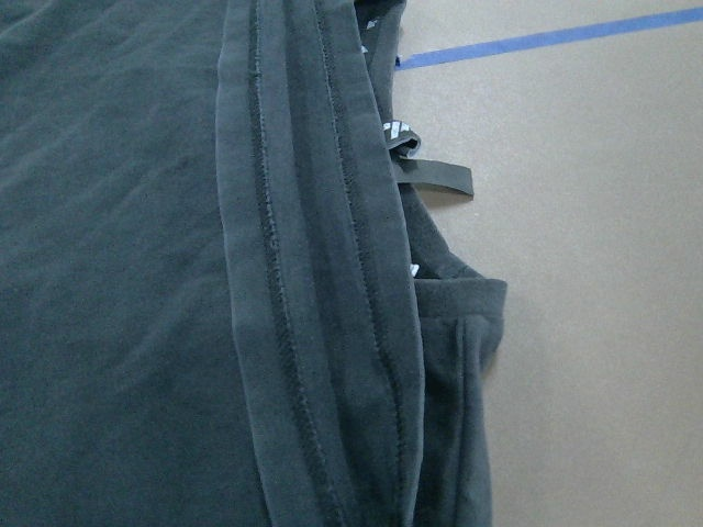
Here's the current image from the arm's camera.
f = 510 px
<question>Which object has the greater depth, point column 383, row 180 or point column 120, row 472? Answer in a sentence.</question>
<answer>Of point column 383, row 180 and point column 120, row 472, the one sitting further away is point column 383, row 180.</answer>
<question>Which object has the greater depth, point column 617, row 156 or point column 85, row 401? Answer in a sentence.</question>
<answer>Of point column 617, row 156 and point column 85, row 401, the one sitting further away is point column 617, row 156.</answer>
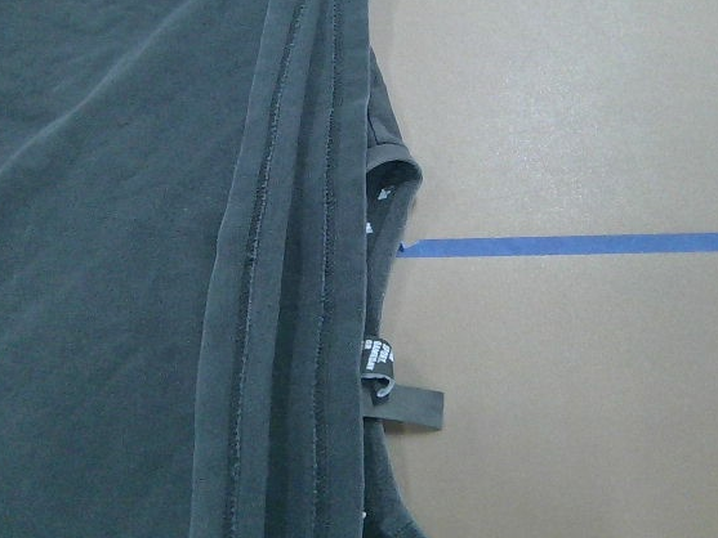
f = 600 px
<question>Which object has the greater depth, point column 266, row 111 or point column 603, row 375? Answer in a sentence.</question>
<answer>Of point column 266, row 111 and point column 603, row 375, the one sitting further away is point column 266, row 111.</answer>
